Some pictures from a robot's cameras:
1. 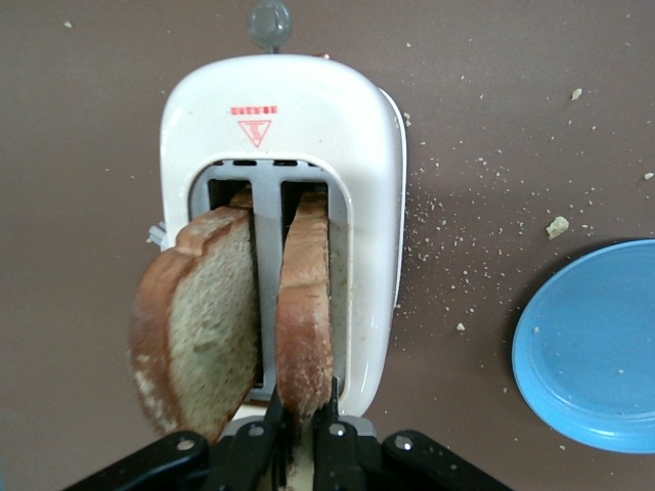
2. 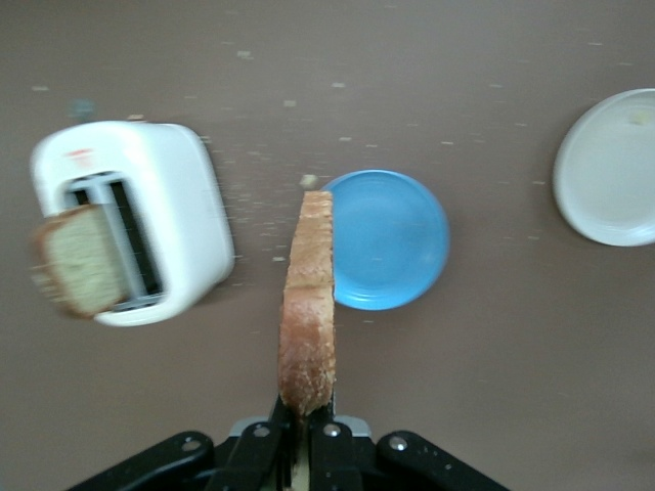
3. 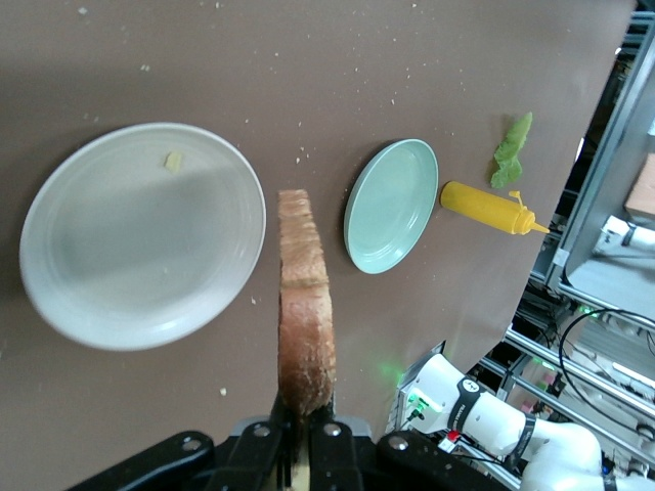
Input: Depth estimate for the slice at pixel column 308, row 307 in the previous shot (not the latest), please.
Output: Depth: 139 millimeters.
